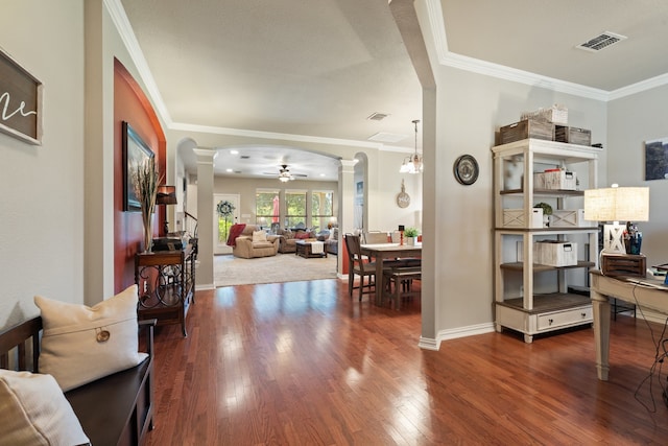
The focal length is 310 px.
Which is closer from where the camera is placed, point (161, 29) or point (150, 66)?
point (161, 29)

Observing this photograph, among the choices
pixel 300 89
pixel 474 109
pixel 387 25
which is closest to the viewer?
pixel 387 25

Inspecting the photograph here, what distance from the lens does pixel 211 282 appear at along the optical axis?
17.5 feet

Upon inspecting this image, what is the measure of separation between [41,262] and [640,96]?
5658mm

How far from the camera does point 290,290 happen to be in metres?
5.23

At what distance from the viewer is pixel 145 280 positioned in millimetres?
3670

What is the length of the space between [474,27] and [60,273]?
3.35 meters

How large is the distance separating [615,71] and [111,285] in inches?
202

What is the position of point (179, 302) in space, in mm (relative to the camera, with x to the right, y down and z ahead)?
(-1663, 851, 3340)

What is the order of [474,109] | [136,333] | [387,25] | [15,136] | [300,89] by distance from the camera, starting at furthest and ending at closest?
[300,89], [474,109], [387,25], [136,333], [15,136]

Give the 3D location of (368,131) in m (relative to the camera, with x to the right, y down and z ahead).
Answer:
(0.62, -1.62, 5.48)

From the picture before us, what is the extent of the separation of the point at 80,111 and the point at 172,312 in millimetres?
2126

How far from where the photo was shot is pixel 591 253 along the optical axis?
3420 millimetres

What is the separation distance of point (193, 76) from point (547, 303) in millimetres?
4455

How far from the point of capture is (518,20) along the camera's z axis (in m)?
2.46

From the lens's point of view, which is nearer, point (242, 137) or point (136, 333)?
point (136, 333)

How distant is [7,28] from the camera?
1.26 metres

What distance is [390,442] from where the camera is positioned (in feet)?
5.42

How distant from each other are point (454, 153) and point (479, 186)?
0.45 metres

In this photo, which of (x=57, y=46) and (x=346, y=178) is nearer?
(x=57, y=46)

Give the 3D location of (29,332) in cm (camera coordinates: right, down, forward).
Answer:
(-132, 48, 135)

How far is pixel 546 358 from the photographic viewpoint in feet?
8.61

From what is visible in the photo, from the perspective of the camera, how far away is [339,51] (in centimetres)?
289
